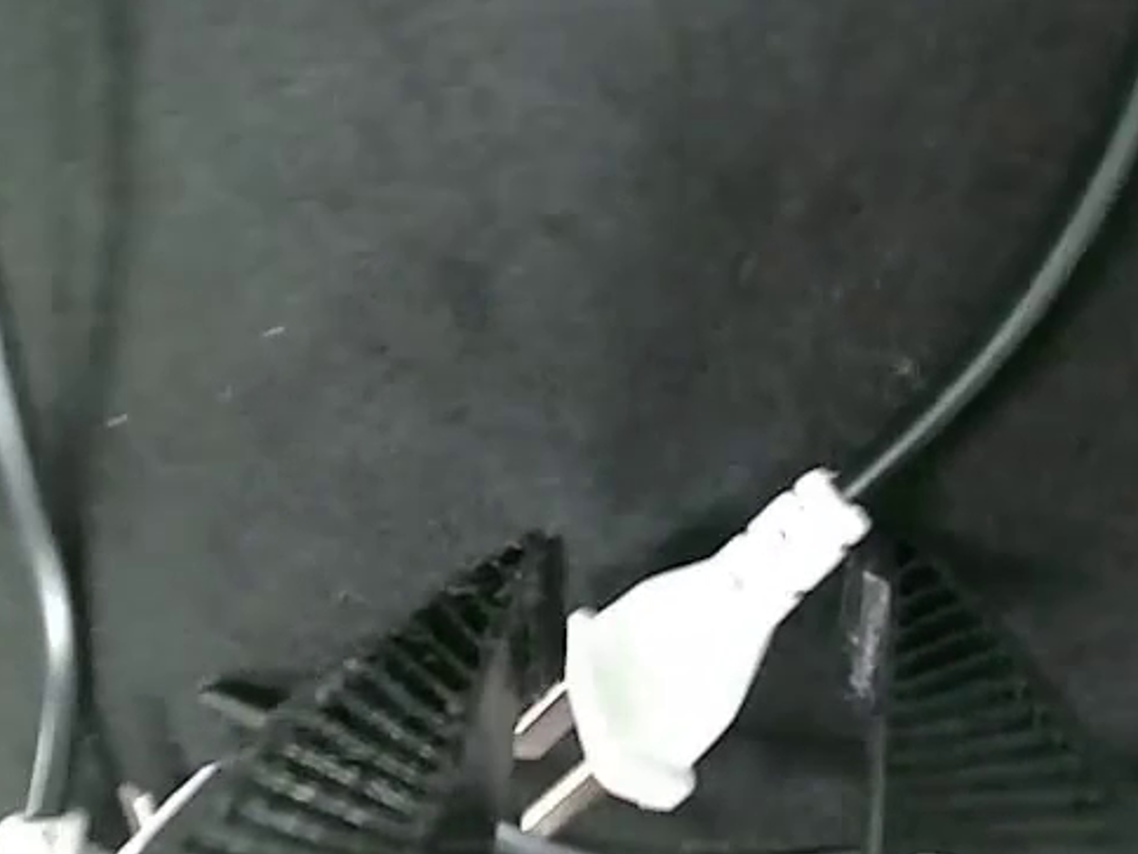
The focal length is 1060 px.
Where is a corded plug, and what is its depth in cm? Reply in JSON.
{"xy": [678, 671], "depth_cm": 12.0}
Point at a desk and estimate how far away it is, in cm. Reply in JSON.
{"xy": [490, 158], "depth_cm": 12.4}
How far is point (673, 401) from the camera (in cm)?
12.6
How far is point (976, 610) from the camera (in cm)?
10.8
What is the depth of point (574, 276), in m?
0.125
